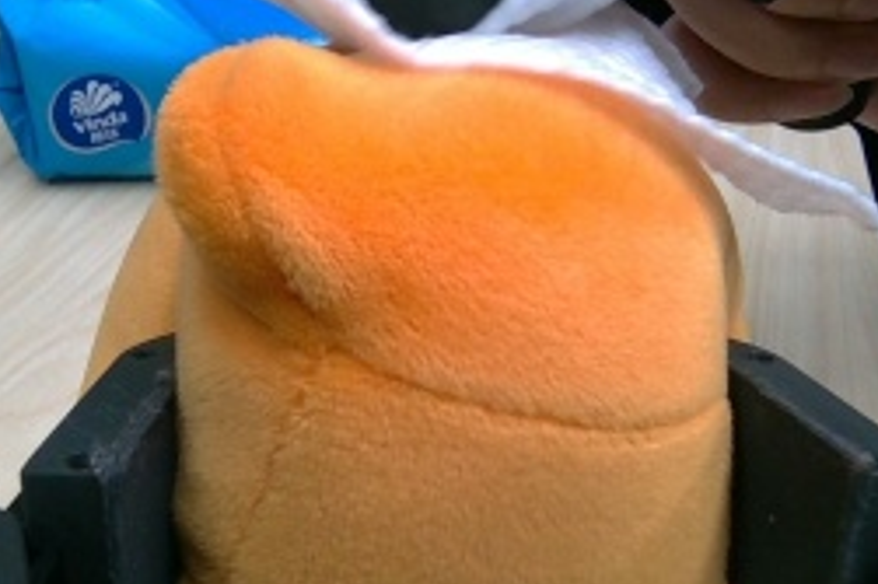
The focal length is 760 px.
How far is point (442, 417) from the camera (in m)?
0.07
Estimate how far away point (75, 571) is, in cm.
6.8
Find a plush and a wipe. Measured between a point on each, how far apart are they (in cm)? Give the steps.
Plush: pixel (432, 267), depth ≈ 6.6 cm
Wipe: pixel (561, 29), depth ≈ 10.4 cm
Offset across the image ≈ 4.1 cm
Depth offset = 10.4 − 6.6 = 3.8 cm
Total distance = √(offset across the image² + depth offset²) = √(4.1² + 3.8²) = 5.6 cm
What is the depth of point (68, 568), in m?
0.07
